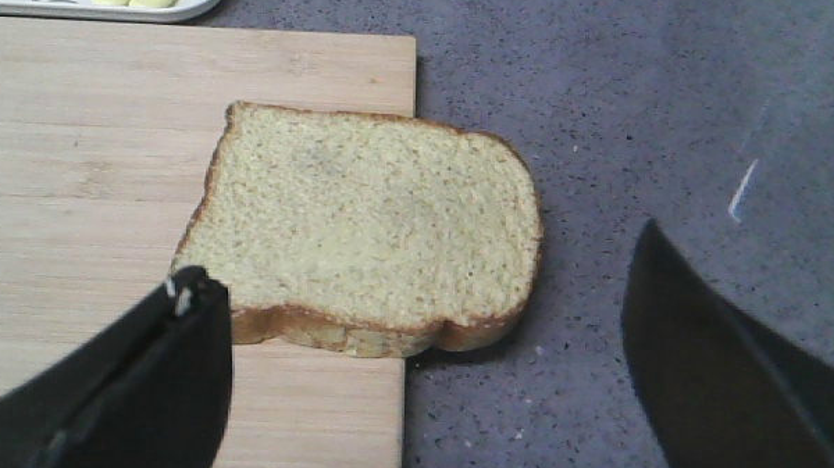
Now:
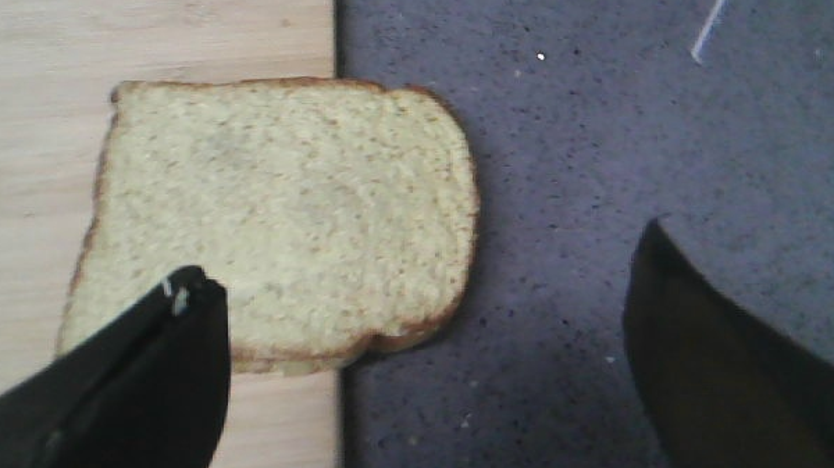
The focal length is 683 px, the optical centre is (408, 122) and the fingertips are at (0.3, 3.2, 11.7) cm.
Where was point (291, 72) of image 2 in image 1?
[379, 111]
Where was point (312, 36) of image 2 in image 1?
[395, 94]
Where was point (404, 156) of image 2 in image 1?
[476, 184]
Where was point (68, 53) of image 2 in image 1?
[188, 84]
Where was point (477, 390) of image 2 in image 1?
[531, 409]
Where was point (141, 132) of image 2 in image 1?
[249, 140]
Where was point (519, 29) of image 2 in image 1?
[576, 114]
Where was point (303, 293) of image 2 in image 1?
[382, 278]
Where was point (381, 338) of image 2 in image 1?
[450, 325]
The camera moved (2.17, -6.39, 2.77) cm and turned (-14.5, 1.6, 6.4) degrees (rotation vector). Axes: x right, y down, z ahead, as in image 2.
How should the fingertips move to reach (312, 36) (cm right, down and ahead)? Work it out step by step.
In image 1: (395, 94)
Lens distortion: small
Without the rotation = (395, 94) rotated by (14.5, -1.6, -6.4) degrees = (362, -82)
Shift in y = -82 − 36 = -118 px
Pixels from centre = -82 − 122 = -204 px
Depth = (focal length × move down − pixels from centre × move ahead) / shift = (683 × (-6.39) − (-204) × 2.77) / (-118) = (-4364.37 − (-565.08)) / (-118) = -3799.29 / (-118) = 32.2 cm
Right of the camera = (x − centre x) × depth / focal length = (312 − 408) × 32.2 / 683 = -4.5 cm
Down from the camera = (y − centre y) × depth / focal length = (36 − 122) × 32.2 / 683 = -4.1 cm
Offset = (right, down, depth) − fingertips = (-4.5, -4.1, 32.2) − (0.3, 3.2, 11.7) = (-4.8, -7.3, 20.5) cm
Would closing now pinch that exact spot? no
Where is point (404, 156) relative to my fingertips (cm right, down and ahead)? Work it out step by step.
In image 1: (476, 184)
Lens distortion: small
Without the rotation = (476, 184) rotated by (14.5, -1.6, -6.4) degrees = (454, 3)
Shift in y = 3 − 156 = -153 px
Pixels from centre = 3 − 122 = -119 px
Depth = (focal length × move down − pixels from centre × move ahead) / shift = (683 × (-6.39) − (-119) × 2.77) / (-153) = (-4364.37 − (-329.63)) / (-153) = -4034.74 / (-153) = 26.4 cm
Right of the camera = (x − centre x) × depth / focal length = (404 − 408) × 26.4 / 683 = -0.2 cm
Down from the camera = (y − centre y) × depth / focal length = (156 − 122) × 26.4 / 683 = 1.3 cm
Offset = (right, down, depth) − fingertips = (-0.2, 1.3, 26.4) − (0.3, 3.2, 11.7) = (-0.5, -1.9, 14.7) cm
Would closing now pinch that exact spot? no
